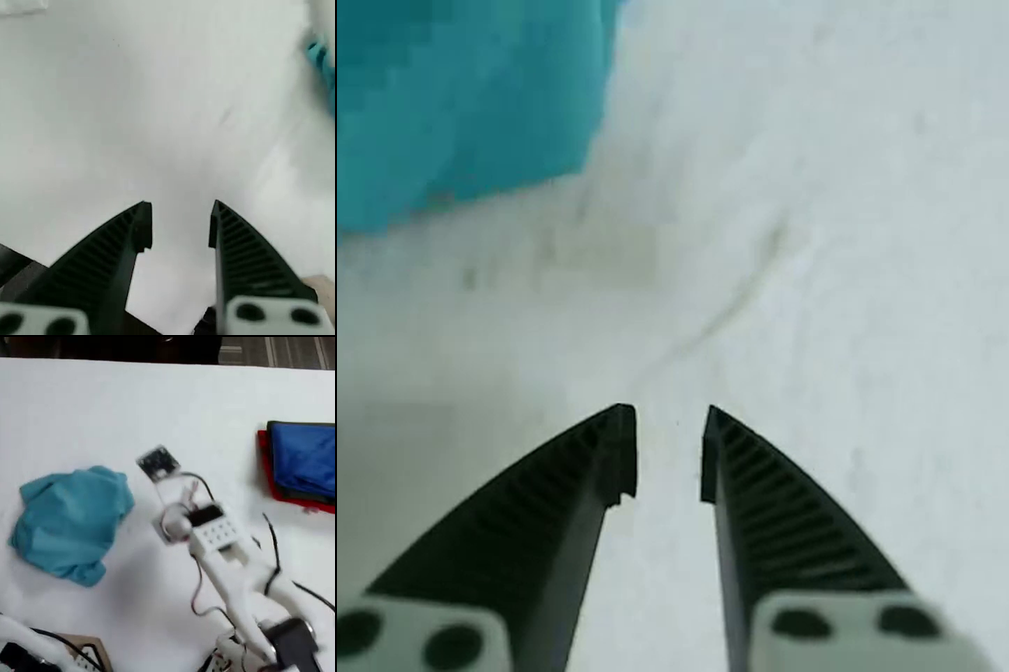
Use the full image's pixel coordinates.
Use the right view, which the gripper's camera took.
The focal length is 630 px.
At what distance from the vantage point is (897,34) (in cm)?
16.6

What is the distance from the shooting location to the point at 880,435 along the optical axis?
0.556ft

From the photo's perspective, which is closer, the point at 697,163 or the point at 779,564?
the point at 779,564

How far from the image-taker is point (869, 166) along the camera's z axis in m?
0.17

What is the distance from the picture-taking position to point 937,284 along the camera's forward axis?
0.17 meters

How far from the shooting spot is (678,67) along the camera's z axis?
162 millimetres

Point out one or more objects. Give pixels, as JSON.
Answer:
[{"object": "teal shirt", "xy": [389, 99]}]

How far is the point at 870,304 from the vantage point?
168mm

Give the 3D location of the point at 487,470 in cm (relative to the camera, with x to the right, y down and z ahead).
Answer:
(-4.8, 3.5, 16.3)

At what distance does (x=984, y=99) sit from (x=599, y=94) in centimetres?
10.1

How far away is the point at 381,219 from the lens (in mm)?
155

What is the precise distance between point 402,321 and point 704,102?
9.5 centimetres

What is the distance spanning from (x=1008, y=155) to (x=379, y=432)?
17.9 cm

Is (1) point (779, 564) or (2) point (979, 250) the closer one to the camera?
(1) point (779, 564)

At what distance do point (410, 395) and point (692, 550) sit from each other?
84 mm

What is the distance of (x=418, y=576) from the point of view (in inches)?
3.29

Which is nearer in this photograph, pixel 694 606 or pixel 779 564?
pixel 779 564

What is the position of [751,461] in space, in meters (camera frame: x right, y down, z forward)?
(0.014, 0.022, 0.111)
